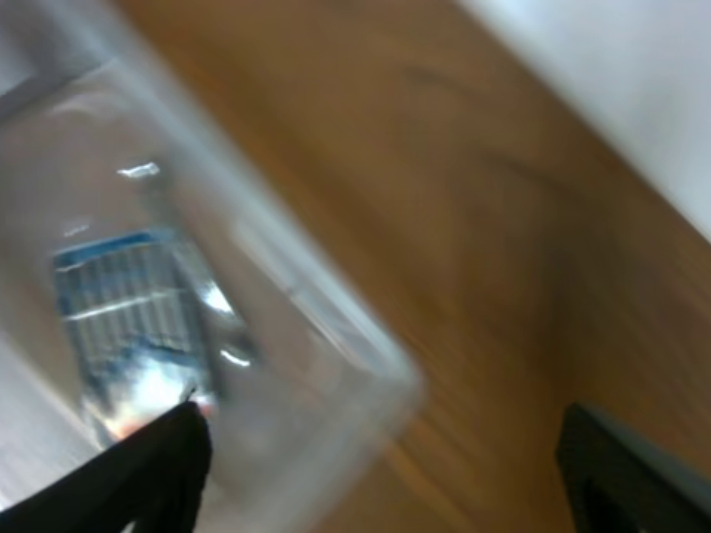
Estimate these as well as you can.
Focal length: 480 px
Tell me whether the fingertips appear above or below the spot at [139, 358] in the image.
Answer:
below
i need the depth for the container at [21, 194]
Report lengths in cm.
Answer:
34.0
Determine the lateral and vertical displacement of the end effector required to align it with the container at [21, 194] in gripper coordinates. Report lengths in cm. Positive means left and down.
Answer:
(25.8, 2.5)
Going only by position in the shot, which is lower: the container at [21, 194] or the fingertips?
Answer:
the fingertips
